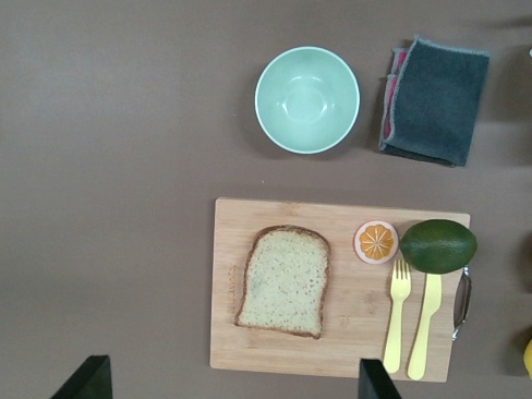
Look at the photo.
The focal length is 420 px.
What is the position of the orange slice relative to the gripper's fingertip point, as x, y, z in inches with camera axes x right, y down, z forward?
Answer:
(6.0, -1.0, 15.0)
